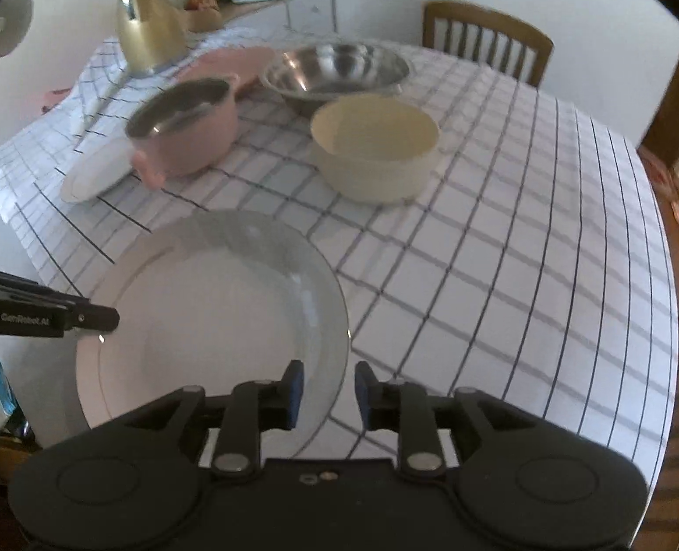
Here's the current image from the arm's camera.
<question>Which is closer: the cream bowl at pixel [376, 142], the pink lid at pixel [232, 64]?</question>
<answer>The cream bowl</answer>
<question>the depth at the steel bowl at pixel [337, 73]?</question>
<answer>Approximately 397 millimetres</answer>
<question>how far away is the spot at pixel [341, 415] from the camera in this shot</question>
<answer>Approximately 198 millimetres</answer>
